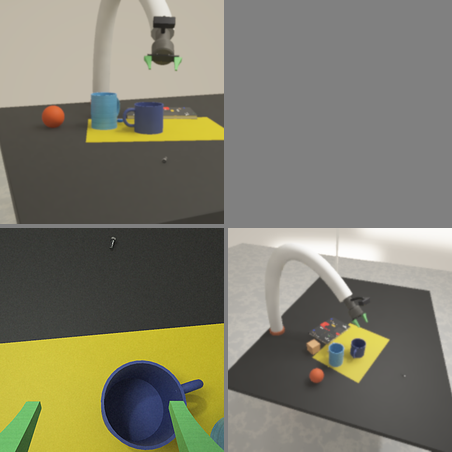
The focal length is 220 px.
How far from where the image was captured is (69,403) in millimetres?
280

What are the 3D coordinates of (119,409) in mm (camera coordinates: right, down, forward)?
(9, 88, 276)

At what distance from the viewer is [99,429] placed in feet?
0.885

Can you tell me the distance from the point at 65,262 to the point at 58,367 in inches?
7.10

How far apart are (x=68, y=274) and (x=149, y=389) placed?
0.729ft

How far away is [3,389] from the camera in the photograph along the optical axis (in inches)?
11.11

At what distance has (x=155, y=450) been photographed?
263 millimetres

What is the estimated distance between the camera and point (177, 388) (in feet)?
0.718

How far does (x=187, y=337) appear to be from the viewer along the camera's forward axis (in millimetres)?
321

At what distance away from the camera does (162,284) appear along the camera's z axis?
355 millimetres

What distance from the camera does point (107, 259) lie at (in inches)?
14.54

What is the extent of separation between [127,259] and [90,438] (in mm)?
285

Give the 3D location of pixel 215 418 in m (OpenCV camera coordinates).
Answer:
(0.135, 0.102, 0.280)

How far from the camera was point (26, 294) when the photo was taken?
33.7cm

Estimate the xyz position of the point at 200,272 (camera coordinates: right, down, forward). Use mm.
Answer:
(150, -115, 367)

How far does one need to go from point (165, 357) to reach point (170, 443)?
0.111 metres

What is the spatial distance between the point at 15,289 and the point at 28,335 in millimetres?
84
